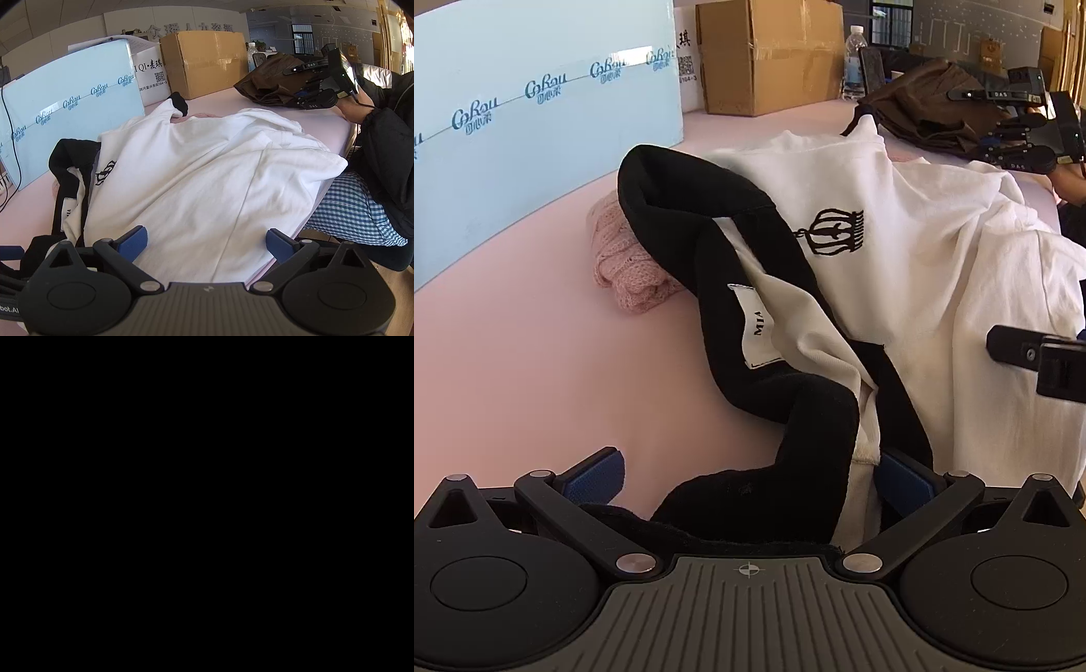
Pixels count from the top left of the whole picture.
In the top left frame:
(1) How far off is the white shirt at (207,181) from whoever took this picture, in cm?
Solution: 18.3 centimetres, roughly.
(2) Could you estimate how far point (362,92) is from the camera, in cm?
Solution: It's roughly 28.4 centimetres from the lens.
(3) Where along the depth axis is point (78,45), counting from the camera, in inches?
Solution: Maybe 12.7 inches.
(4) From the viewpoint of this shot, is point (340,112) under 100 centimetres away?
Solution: Yes
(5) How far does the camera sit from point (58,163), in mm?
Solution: It's roughly 230 millimetres from the lens.
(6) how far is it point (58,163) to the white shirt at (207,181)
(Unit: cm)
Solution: 23.2 centimetres or so.
